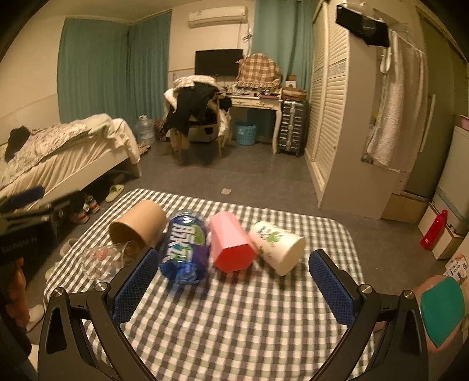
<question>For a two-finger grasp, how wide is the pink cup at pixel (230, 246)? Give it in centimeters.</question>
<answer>6.0 cm</answer>
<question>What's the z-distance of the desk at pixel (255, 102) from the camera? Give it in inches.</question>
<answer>77.6 in</answer>
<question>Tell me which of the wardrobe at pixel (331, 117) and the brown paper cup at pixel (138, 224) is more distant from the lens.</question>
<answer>the wardrobe</answer>
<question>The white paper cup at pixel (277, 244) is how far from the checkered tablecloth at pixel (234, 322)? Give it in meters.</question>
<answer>0.127 m</answer>
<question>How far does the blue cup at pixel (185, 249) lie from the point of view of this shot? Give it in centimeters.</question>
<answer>22.9 cm</answer>
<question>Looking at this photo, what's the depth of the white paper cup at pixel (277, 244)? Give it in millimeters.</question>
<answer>250 mm</answer>
